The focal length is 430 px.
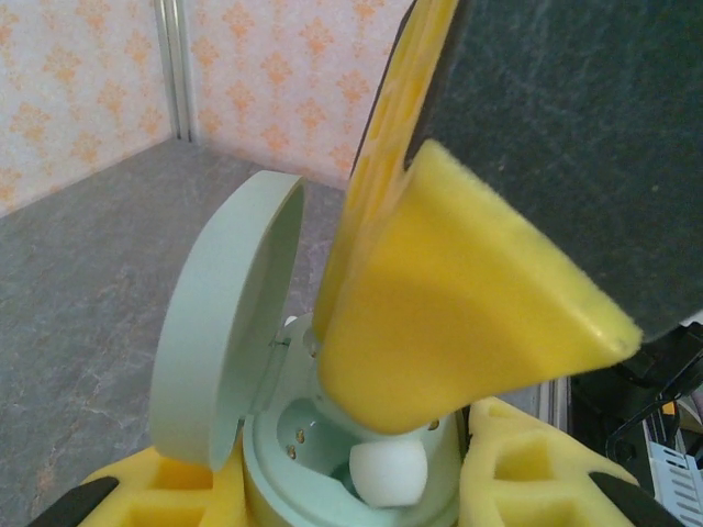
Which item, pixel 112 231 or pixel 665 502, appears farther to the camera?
pixel 112 231

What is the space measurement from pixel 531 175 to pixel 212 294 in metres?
0.037

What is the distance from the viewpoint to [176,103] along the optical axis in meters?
0.815

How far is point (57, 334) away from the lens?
441 millimetres

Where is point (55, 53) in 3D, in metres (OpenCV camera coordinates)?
(-0.404, -0.294, 0.594)

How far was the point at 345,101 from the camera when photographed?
2.352 ft

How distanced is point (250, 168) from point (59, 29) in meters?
0.326

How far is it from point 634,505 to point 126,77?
0.843 meters

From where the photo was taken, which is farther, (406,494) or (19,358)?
(19,358)

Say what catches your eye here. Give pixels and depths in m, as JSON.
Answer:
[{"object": "mint charging case", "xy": [288, 467], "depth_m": 0.065}, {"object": "whitish earbud", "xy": [386, 474], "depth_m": 0.063}]

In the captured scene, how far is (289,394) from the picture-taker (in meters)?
0.077

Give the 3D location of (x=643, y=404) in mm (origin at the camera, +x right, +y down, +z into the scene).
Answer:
(277, 131, 399)

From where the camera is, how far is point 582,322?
47 mm

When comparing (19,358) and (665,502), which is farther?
(19,358)

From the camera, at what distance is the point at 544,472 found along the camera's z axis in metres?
0.066

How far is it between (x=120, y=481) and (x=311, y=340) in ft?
0.140

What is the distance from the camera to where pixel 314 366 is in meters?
0.085

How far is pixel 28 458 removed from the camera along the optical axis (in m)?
0.343
